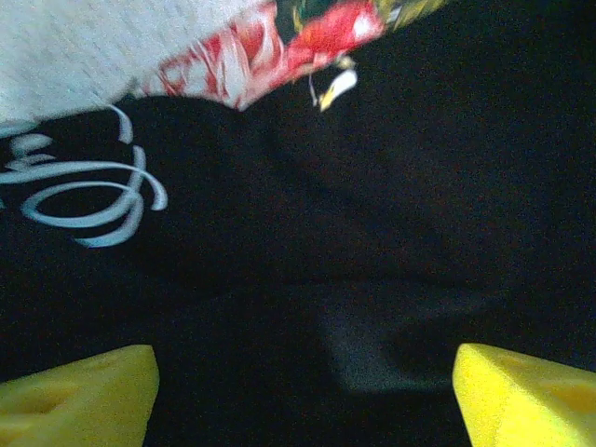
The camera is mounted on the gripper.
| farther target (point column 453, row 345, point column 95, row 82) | point column 95, row 82 |
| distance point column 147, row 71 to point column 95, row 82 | 3 cm |
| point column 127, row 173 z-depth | 14 cm |
